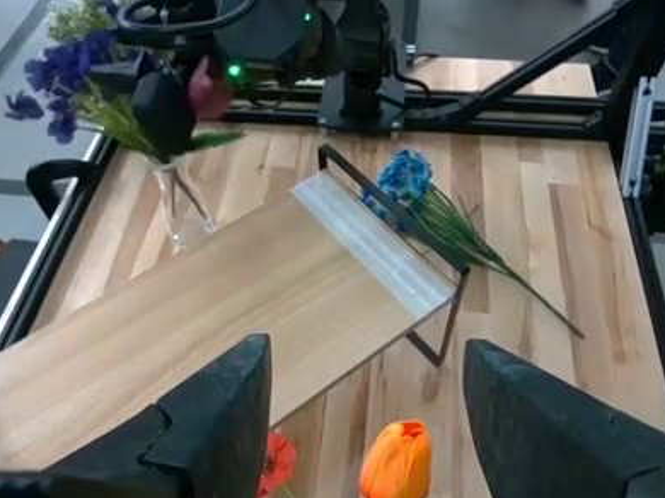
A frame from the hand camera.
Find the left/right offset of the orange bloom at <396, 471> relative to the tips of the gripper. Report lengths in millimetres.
Right 22 millimetres.
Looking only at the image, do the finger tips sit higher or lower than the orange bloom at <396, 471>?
Higher.
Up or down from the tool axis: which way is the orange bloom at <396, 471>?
Down.
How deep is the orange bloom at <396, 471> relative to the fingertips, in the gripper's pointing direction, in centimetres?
11.2 centimetres.
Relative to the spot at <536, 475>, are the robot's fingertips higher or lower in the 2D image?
Higher.
